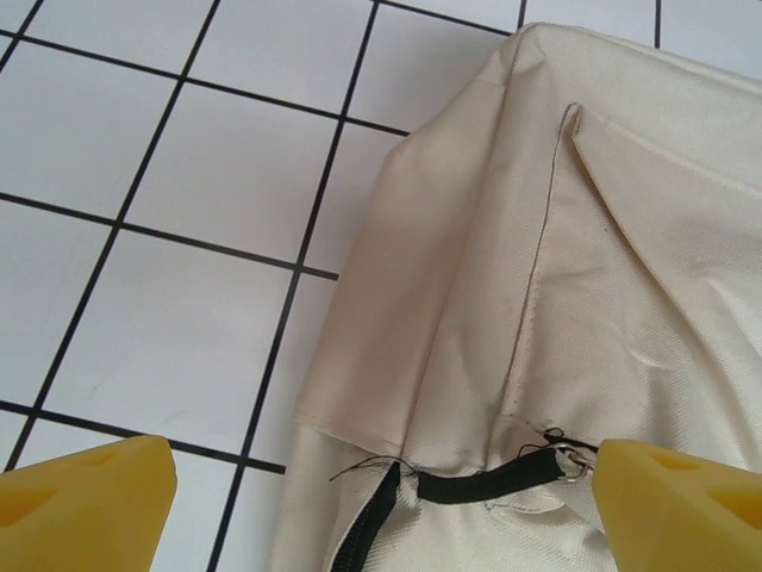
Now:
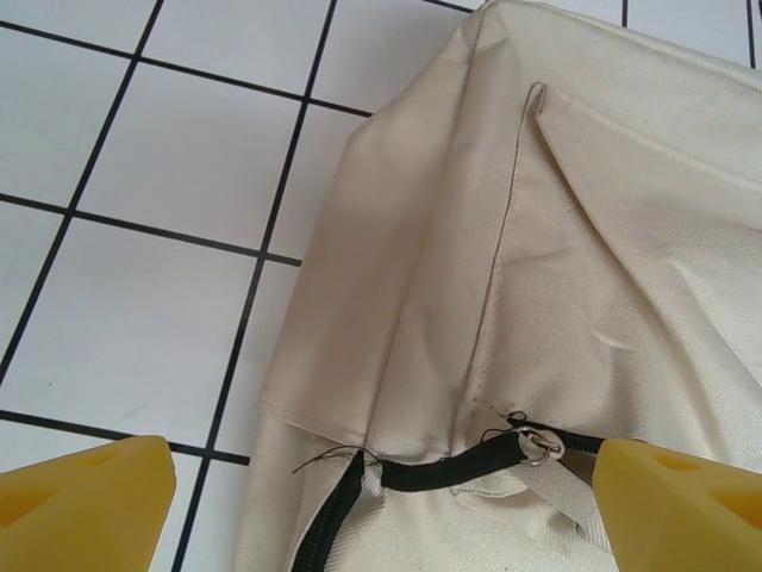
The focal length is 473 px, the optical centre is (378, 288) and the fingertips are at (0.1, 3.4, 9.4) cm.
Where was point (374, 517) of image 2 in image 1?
[409, 529]
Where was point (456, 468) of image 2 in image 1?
[492, 483]
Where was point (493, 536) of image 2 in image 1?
[527, 553]
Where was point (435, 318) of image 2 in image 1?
[471, 334]
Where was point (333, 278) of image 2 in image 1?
[371, 292]
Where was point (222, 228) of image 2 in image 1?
[260, 241]
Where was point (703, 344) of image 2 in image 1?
[743, 365]
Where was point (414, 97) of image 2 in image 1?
[452, 117]
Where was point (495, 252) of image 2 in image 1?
[532, 269]
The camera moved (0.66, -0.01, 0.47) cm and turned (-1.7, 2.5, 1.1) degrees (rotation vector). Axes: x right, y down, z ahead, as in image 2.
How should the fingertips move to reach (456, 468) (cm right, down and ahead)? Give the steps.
Match in image 1: (492, 483)
Lens distortion: small
Corrected for the turn = (492, 483) rotated by (1.7, -2.5, -1.1) degrees = (473, 463)
Parallax in x = 473 - 456 = 17 px
Pixels from centre = 473 - 378 = 95 px
Depth = (focal length * move right - pixels from centre * move ahead) / parallax = (473 * 0.66 - 95 * 0.47) / 17 = (312.18 - 44.65) / 17 = 267.53 / 17 = 15.7 cm
Right of the camera = (x - centre x) * depth / focal length = (456 - 378) * 15.7 / 473 = 2.6 cm
Down from the camera = (y - centre y) * depth / focal length = (468 - 288) * 15.7 / 473 = 6.0 cm
Offset = (right, down, depth) - fingertips = (2.6, 6.0, 15.7) - (0.1, 3.4, 9.4) = (2.5, 2.6, 6.3) cm
Would closing now pinch that exact spot? no
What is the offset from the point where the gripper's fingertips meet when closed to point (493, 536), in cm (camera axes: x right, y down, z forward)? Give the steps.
Match in image 1: (527, 553)
Lens distortion: small, but there's too little parallax to triangulate reliably
Depth: about 16.6 cm
Right of the camera = (x - centre x) * depth / focal length = (493 - 378) * 16.6 / 473 = 4.0 cm
Down from the camera = (y - centre y) * depth / focal length = (536 - 288) * 16.6 / 473 = 8.7 cm
Offset = (right, down, depth) - fingertips = (4.0, 8.7, 16.6) - (0.1, 3.4, 9.4) = (3.9, 5.3, 7.2) cm
Would closing now pinch that exact spot? no
